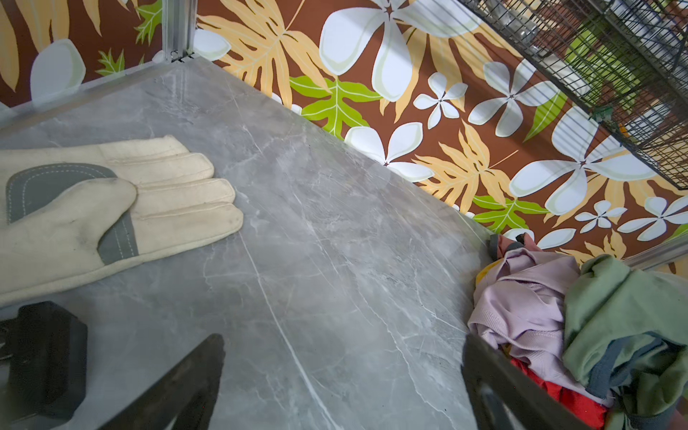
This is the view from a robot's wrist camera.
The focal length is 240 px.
Q: How far to go forward till I'm level with the beige work glove located at (104, 208)? In millimeters, please. Tell me briefly.
A: Around 123 mm forward.
Q: Before grasping the cloth located at (517, 315), does the gripper need to go left?
A: No.
Q: left/right + up/down from the tool axis to the beige work glove located at (104, 208)
In millimeters, please. Answer in a sentence.
A: I'd say 198 mm left and 0 mm up.
Q: fingertips to the green fabric located at (620, 302), forward component along the approach axis only? In millimeters, please. Tell me briefly.
A: Estimated 159 mm.
Q: How much more must the gripper move forward for its fingers to be level with the cloth located at (517, 315)? In millimeters, please. Tell me briefly.
A: Approx. 170 mm.
